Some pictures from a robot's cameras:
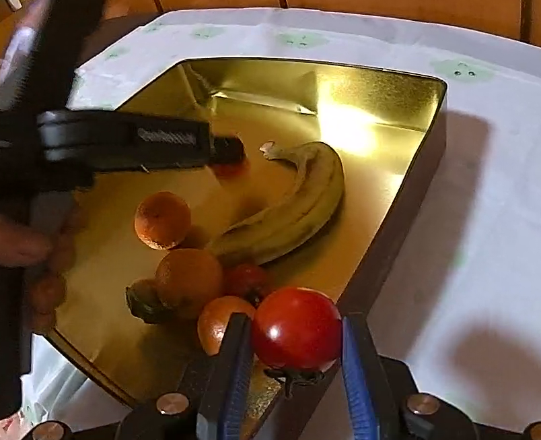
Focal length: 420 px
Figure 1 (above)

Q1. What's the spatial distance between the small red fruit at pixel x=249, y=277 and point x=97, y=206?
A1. 19.7 centimetres

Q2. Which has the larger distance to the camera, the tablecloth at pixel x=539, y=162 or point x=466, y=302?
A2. the tablecloth at pixel x=539, y=162

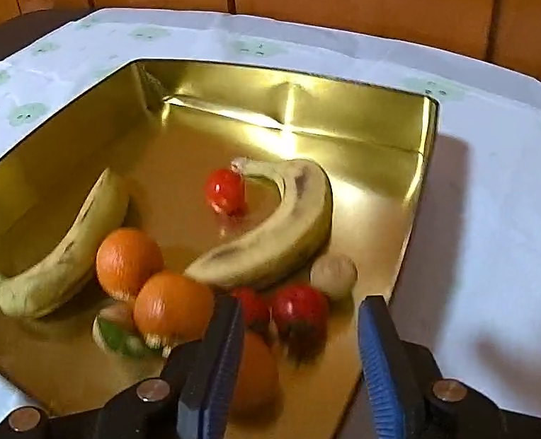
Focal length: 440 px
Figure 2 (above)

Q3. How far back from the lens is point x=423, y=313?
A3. 22.7 centimetres

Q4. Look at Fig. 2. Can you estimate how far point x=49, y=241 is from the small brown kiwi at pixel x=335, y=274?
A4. 20.2 centimetres

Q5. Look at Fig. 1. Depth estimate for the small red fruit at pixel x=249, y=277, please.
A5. 23.0 centimetres

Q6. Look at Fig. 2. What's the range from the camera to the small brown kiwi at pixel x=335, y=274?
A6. 22.2 centimetres

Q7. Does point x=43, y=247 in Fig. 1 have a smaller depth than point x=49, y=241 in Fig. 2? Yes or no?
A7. yes

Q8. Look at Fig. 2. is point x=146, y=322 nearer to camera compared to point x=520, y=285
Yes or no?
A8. yes

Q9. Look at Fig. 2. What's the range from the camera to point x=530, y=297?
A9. 22.7 centimetres

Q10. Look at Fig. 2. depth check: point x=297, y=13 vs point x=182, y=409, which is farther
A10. point x=297, y=13

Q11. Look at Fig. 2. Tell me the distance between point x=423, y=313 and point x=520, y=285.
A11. 6.9 centimetres

